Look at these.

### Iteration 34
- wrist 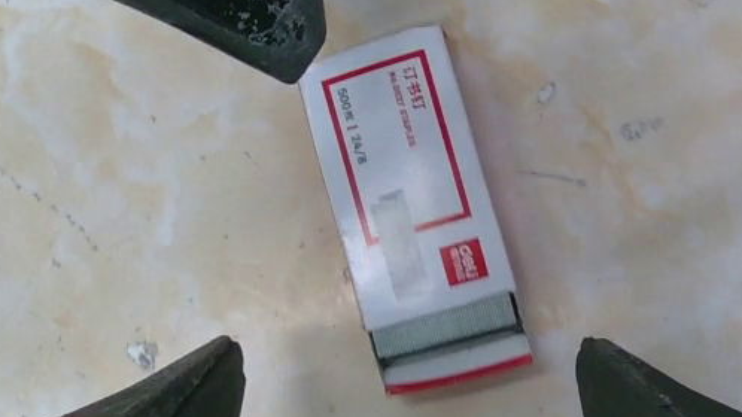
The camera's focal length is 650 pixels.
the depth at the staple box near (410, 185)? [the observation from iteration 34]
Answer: 15.8 centimeters.

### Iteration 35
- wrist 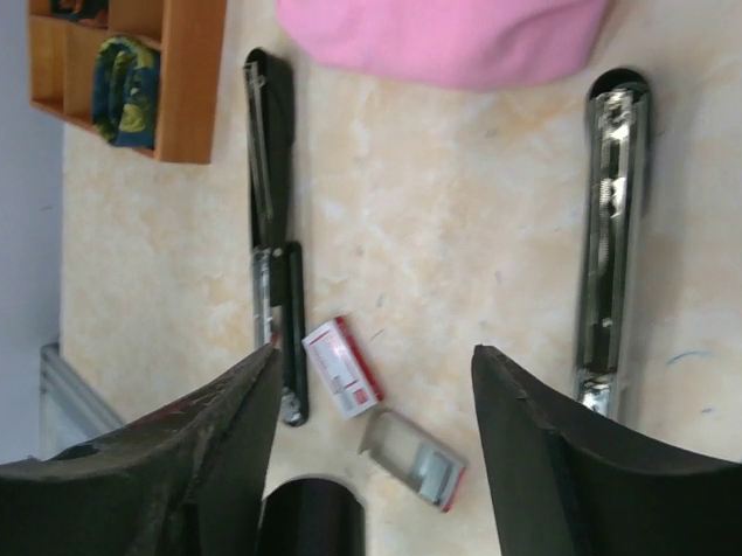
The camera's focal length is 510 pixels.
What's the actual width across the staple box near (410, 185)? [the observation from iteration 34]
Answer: 3.7 centimeters.
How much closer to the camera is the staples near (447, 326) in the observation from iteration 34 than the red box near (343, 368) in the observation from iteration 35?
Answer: 20.7 centimeters.
